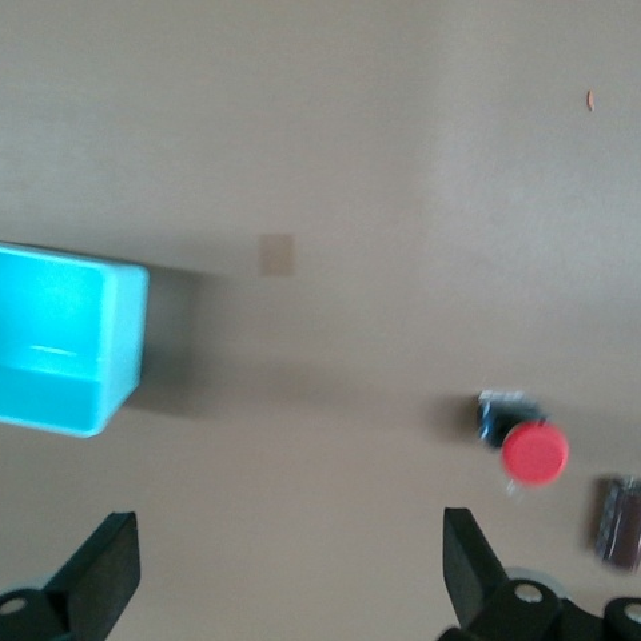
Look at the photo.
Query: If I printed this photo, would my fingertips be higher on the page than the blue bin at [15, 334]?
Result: no
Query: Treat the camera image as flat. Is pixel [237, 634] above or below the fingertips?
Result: below
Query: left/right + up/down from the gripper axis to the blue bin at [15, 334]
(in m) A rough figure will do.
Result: left by 0.22 metres; up by 0.04 metres
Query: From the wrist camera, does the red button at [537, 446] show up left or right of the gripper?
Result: right
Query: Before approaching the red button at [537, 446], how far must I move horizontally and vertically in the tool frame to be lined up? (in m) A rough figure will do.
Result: right by 0.13 metres; down by 0.02 metres
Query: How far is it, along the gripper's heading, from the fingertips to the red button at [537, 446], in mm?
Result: 139 millimetres
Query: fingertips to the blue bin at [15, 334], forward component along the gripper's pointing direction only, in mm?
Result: 226 millimetres
